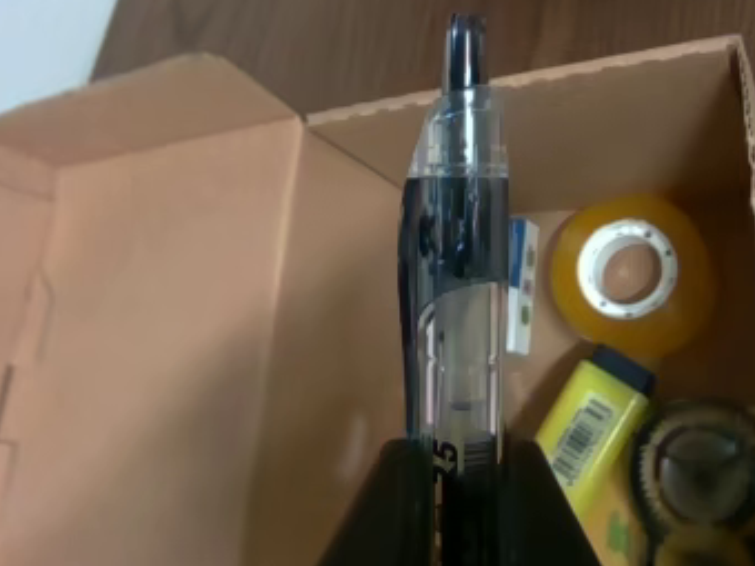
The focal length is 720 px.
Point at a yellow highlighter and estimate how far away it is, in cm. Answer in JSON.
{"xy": [600, 405], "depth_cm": 22.3}
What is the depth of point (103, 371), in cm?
24.3
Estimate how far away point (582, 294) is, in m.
0.249
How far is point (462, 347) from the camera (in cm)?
8.9
